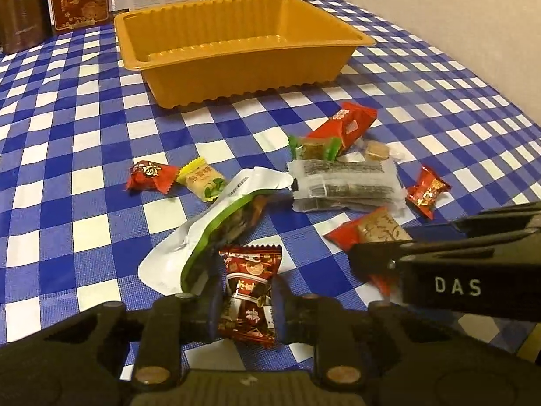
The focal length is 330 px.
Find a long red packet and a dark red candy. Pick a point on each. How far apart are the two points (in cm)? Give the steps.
Long red packet: at (340, 126), depth ≈ 26.6 cm
Dark red candy: at (251, 292), depth ≈ 15.1 cm
Difference in the image plane ≈ 13.2 cm
Depth difference = 26.6 - 15.1 = 11.5 cm
Distance = sqrt(difference in the image plane^2 + depth difference^2) = sqrt(13.2^2 + 11.5^2) = 17.5 cm
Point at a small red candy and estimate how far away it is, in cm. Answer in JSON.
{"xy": [427, 189], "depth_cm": 23.7}
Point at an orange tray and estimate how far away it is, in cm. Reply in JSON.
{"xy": [239, 52], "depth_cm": 27.8}
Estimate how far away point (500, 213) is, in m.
0.147
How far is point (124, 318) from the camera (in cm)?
8.9
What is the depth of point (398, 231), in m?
0.187
